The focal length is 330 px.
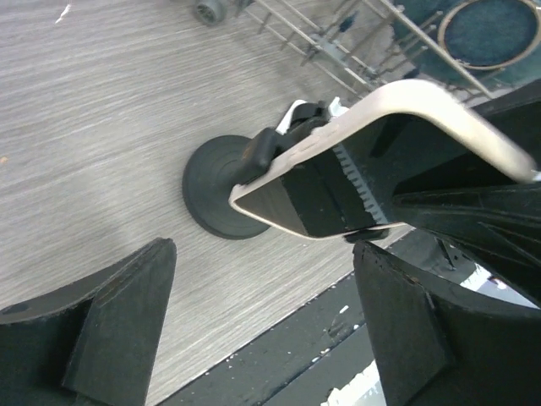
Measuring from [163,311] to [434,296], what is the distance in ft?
0.33

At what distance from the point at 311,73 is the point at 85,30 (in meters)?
0.25

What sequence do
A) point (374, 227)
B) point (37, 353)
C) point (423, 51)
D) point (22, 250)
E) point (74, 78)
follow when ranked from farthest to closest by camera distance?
point (423, 51)
point (74, 78)
point (22, 250)
point (374, 227)
point (37, 353)

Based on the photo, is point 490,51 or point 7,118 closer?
point 7,118

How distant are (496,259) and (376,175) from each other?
2.42 inches

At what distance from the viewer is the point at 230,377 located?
12.94 inches

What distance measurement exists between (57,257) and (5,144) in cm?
10.8

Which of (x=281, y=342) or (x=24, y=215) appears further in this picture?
(x=281, y=342)

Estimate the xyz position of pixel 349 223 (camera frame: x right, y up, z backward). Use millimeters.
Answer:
(43, -10, -183)

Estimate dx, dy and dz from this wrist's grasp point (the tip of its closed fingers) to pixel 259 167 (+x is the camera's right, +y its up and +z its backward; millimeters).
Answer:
(-2, 36, -12)

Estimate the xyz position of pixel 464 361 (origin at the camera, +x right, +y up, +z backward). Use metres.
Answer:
(0.039, -0.032, -0.067)

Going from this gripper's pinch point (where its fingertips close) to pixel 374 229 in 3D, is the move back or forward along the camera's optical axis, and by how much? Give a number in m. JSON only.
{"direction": "forward", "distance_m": 0.033}

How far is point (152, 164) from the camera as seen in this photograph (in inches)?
12.98

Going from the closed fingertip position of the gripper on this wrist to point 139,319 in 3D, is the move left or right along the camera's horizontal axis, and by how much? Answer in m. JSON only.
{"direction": "left", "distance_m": 0.039}

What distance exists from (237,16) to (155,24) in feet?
0.32

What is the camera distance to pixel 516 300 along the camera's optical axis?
51.3 cm

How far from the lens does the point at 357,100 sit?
44.5 cm

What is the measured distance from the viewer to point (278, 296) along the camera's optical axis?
1.187 ft

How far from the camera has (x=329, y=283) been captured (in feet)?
1.27

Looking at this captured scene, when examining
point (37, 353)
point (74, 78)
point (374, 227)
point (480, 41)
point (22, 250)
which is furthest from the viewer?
point (480, 41)

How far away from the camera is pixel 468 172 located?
0.12 m

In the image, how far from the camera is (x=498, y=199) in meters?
0.11

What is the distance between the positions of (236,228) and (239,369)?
142 millimetres

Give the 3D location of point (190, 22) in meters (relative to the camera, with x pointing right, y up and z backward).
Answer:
(-0.090, 0.203, -0.367)

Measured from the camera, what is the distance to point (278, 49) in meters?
0.41

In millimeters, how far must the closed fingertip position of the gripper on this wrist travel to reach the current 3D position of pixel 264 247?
216

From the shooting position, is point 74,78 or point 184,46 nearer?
point 74,78
